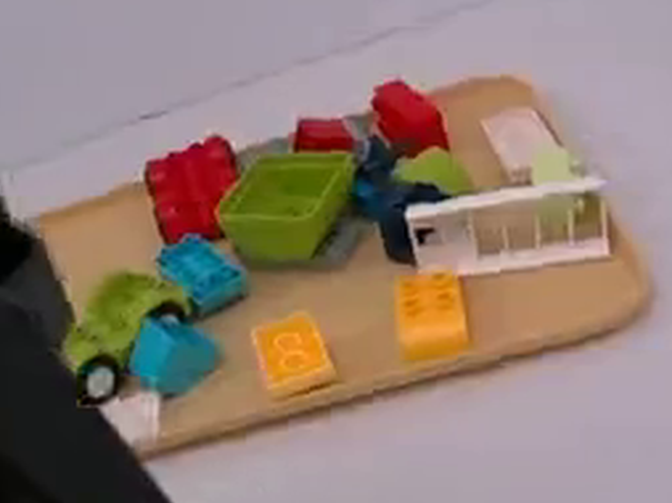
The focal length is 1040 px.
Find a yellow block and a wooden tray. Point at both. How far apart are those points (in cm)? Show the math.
Yellow block: pixel (429, 305), depth ~ 50.5 cm
Wooden tray: pixel (525, 313), depth ~ 50.7 cm
Difference across the image ~ 4.7 cm
Depth difference = 50.7 - 50.5 = 0.2 cm
Total distance = sqrt(difference across the image**2 + depth difference**2) = sqrt(4.7**2 + 0.2**2) = 4.7 cm
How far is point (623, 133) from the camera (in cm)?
60.6
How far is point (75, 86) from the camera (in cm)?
82.7
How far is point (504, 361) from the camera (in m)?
0.49
